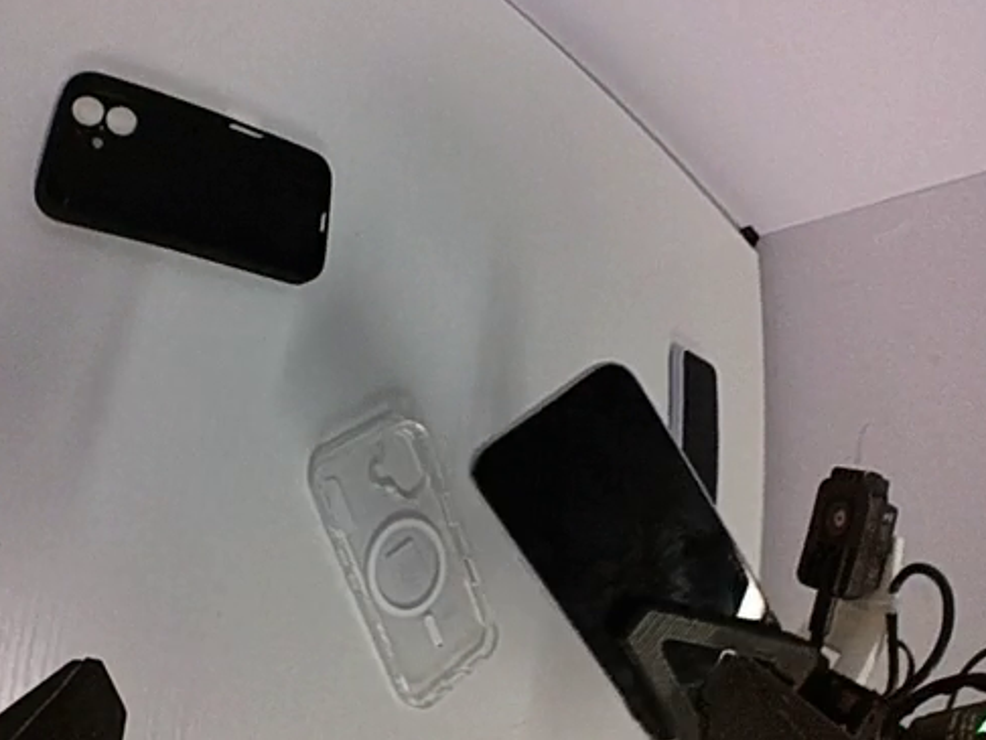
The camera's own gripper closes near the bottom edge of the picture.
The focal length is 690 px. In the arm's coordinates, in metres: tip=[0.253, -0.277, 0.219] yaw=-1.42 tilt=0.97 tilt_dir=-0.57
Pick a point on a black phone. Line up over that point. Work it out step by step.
Black phone: at (601, 503)
Spot straight below the gripper: (41, 572)
Gap right in the image ≈ 0.144 m
Gap up in the image ≈ 0.033 m
Image right, in the arm's axes = (cos(yaw), sin(yaw)) = (cos(-1.42), sin(-1.42)) = (0.150, -0.989)
Image up, in the arm's axes = (-sin(yaw), cos(yaw)) = (0.989, 0.150)
Move = gap right × image right + gap up × image up = 0.144 × (0.150, -0.989) + 0.033 × (0.989, 0.150) = (0.054, -0.137) m
New position = tip + move = (0.253, -0.277) + (0.054, -0.137) = (0.307, -0.414) m
Distance to move = √(0.054² + (-0.137)²) = 0.147 m
Lined up before moving (within 0.02 m)? 0.147 ≥ 0.02, so no
